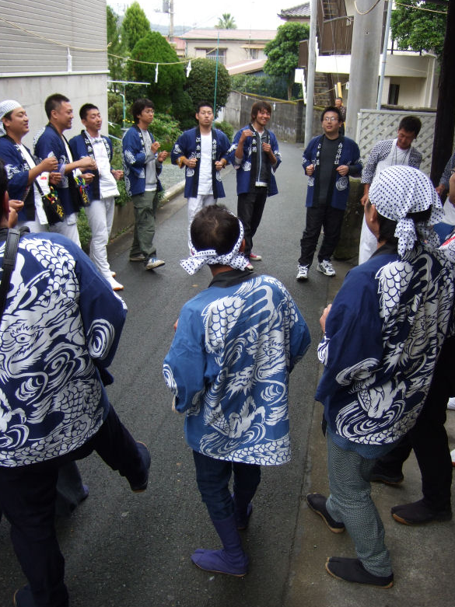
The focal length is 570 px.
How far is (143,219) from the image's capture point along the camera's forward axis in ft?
22.2

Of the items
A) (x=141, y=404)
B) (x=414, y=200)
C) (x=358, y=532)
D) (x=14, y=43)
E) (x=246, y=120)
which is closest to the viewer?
(x=414, y=200)

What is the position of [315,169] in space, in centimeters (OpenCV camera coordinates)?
(98, -150, 633)

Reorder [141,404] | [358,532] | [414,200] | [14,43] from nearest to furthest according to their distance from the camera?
1. [414,200]
2. [358,532]
3. [141,404]
4. [14,43]

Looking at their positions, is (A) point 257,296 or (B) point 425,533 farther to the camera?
(B) point 425,533

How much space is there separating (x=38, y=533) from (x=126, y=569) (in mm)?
665

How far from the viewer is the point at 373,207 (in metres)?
2.22

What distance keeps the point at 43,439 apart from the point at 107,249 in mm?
5687

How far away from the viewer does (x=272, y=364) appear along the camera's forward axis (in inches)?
91.3

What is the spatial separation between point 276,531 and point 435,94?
66.9 ft

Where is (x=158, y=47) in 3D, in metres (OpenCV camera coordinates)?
(-2.10, -7.78, 17.17)

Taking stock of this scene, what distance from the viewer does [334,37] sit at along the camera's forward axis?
69.8 ft

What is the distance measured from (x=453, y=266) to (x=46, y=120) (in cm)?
840

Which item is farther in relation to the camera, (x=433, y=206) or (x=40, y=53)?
(x=40, y=53)

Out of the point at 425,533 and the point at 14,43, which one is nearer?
the point at 425,533

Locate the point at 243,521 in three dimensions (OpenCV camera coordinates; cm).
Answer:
(8, 111, 288)

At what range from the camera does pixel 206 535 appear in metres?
2.87

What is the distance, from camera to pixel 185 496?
3.15 metres

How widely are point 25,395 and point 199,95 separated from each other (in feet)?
62.2

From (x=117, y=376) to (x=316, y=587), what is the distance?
7.68 ft

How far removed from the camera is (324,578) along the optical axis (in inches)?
103

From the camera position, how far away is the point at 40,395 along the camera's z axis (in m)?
2.10

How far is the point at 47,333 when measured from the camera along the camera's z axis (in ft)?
6.75
